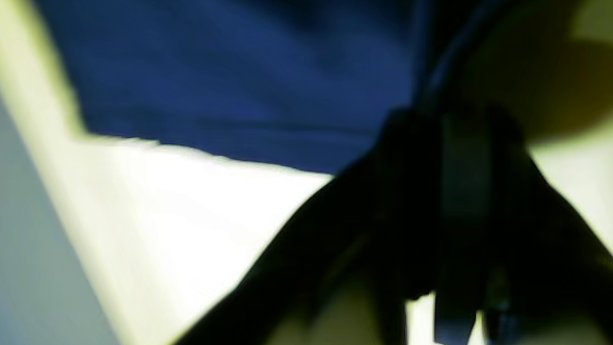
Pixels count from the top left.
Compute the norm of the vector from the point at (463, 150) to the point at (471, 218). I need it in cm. 1.1 centimeters
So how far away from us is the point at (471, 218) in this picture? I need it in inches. 3.4 inches
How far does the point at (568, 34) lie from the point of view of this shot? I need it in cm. 11.6 centimeters
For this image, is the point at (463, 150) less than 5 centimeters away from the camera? no
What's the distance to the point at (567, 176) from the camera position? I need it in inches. 5.3 inches
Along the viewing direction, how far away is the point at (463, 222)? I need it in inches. 3.4 inches
